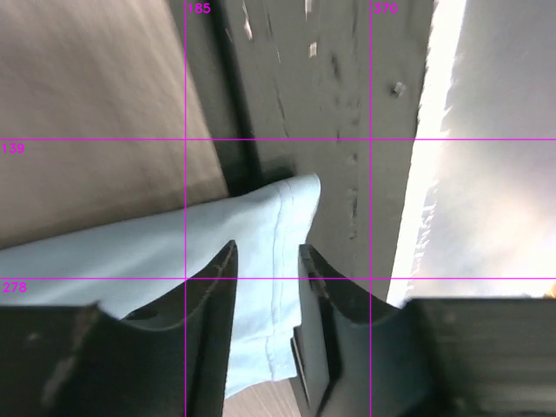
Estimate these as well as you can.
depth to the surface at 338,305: 3.3 inches
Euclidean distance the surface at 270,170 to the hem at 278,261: 2.4 inches
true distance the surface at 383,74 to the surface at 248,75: 2.9 inches
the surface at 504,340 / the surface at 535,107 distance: 12.3 inches
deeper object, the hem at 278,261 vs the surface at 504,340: the hem at 278,261
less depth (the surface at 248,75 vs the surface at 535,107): the surface at 248,75
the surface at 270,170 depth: 7.1 inches
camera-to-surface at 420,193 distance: 10.1 inches
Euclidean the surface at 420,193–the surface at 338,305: 7.9 inches
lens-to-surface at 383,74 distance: 6.8 inches
